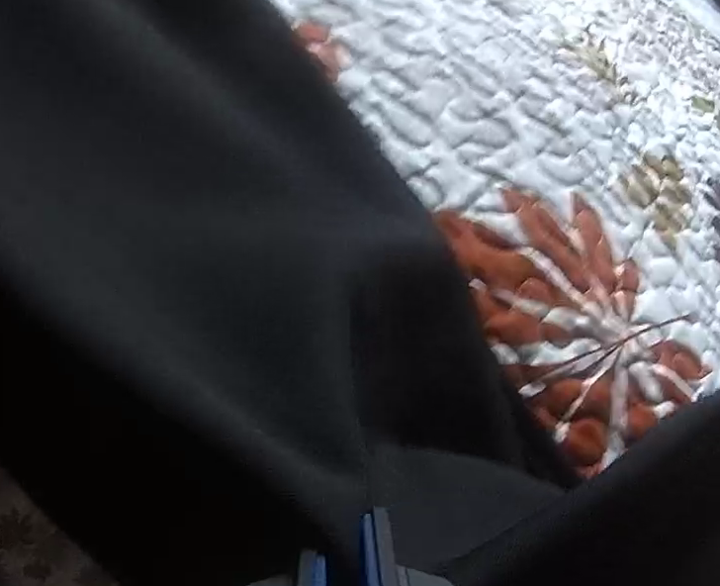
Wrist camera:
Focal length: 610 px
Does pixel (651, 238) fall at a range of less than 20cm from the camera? Nope.
